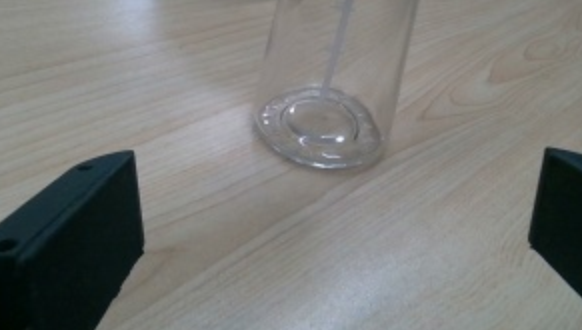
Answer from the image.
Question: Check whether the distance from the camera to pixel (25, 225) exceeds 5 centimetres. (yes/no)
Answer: yes

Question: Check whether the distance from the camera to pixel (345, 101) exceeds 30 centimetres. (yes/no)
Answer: no

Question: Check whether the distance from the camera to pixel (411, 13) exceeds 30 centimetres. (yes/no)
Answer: no

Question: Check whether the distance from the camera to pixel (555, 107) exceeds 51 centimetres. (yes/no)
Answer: no

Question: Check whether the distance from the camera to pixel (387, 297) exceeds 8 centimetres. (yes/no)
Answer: yes

